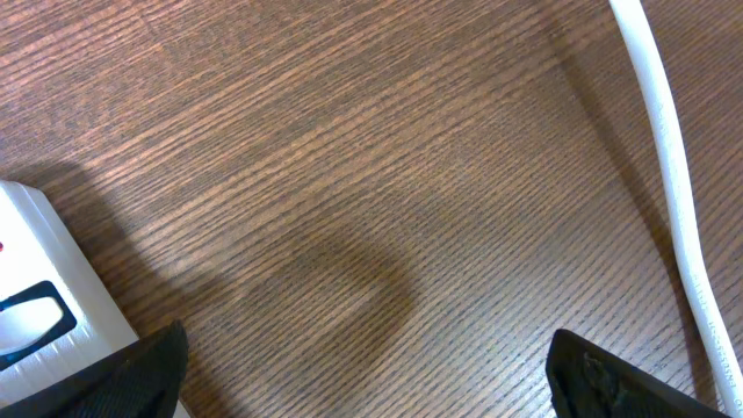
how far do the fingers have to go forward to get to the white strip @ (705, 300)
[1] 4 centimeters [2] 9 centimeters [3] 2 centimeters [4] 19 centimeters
1
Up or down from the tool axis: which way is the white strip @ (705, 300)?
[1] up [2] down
2
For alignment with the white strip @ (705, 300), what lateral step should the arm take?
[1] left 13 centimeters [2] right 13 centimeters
2
